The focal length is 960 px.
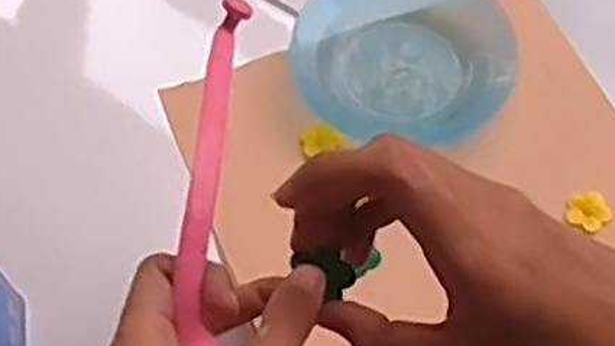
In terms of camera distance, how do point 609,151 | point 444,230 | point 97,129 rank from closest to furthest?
1. point 444,230
2. point 609,151
3. point 97,129

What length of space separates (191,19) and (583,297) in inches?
26.49

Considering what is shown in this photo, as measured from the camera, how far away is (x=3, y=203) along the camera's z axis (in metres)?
0.85

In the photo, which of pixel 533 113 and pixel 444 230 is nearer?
pixel 444 230

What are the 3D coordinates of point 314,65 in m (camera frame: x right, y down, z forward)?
(0.004, -0.063, 0.567)

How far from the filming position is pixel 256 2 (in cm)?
92.0

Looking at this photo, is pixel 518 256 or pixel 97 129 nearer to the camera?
pixel 518 256

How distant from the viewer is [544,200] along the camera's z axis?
1.826 ft

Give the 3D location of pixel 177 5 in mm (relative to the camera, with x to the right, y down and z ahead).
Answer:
(-123, -159, 921)

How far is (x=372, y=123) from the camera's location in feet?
1.81

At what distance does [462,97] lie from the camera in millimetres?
547

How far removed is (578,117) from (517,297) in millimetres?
293

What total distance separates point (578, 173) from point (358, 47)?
14.8 cm

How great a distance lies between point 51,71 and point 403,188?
2.260 ft

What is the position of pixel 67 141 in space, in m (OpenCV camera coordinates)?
(-0.219, -0.029, 0.884)

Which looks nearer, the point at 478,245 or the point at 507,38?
the point at 478,245

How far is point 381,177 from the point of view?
0.28m

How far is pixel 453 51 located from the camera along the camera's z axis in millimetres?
570

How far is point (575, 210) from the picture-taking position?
1.710 feet

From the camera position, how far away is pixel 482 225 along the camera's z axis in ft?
0.93

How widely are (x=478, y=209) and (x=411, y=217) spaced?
0.02 metres

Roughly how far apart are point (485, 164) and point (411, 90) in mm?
65

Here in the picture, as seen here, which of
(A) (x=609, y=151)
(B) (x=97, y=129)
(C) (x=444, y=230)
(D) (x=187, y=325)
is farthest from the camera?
(B) (x=97, y=129)
